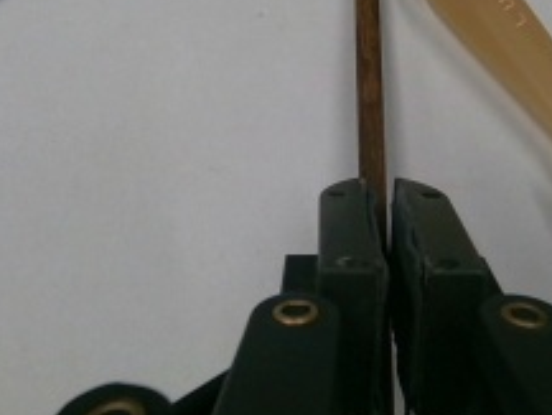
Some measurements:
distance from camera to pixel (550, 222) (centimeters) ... 12.0
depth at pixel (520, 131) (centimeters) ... 12.9
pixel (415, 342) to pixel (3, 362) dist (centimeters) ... 8.8
